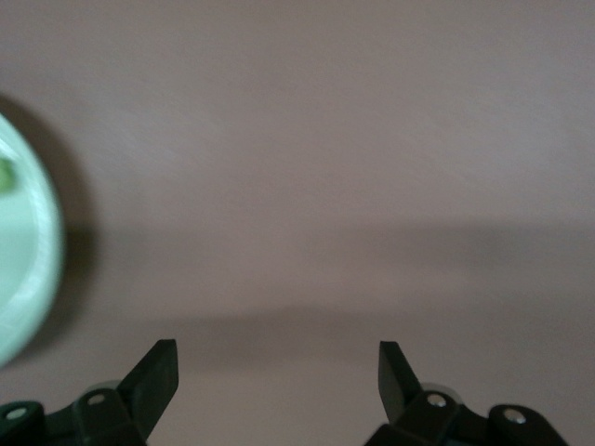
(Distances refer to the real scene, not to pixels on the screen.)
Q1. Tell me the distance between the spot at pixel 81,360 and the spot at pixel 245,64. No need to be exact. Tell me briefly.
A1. Best guess: 0.23 m.

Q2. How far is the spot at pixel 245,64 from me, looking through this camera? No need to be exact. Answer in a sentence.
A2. It's roughly 0.23 m from the lens.

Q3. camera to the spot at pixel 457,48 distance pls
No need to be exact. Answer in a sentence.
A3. It's about 0.23 m away.

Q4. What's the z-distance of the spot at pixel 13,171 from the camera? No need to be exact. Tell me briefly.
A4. Estimated at 0.23 m.

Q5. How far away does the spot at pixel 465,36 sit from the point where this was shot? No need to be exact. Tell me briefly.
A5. Roughly 0.23 m.

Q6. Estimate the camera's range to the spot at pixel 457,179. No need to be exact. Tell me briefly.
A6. 0.24 m from the camera.

